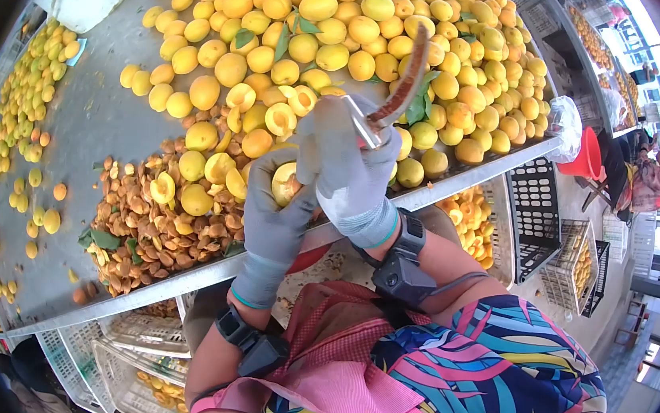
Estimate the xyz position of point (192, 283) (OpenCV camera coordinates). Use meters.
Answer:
(-0.182, 0.100, 0.277)

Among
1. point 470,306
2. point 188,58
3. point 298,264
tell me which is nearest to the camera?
point 470,306

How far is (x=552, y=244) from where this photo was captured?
0.661 meters

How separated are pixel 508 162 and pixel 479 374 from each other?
0.367m

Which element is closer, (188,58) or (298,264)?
(188,58)

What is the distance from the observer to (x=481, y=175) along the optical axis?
345 millimetres

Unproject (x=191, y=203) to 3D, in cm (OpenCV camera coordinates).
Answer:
(-18.7, -0.5, 29.2)

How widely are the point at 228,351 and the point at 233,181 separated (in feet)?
0.677

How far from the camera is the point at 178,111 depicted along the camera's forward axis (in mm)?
293

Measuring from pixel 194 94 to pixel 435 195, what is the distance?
0.378 meters

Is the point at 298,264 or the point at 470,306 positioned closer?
the point at 470,306

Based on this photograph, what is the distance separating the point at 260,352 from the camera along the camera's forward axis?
0.216m

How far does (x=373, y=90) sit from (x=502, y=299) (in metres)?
0.358

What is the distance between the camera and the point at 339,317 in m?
0.390

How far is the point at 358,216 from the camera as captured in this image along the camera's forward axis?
19.5 centimetres

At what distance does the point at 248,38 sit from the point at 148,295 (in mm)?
406

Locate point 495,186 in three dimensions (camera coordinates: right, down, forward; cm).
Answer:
(48.3, -6.1, 59.8)

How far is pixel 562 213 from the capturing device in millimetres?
1040

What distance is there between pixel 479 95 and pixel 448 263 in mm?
279

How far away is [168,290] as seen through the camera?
275mm

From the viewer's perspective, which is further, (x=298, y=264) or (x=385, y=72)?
(x=298, y=264)

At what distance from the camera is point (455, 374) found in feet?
0.534

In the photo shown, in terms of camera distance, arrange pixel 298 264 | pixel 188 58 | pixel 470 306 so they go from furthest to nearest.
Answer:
1. pixel 298 264
2. pixel 188 58
3. pixel 470 306
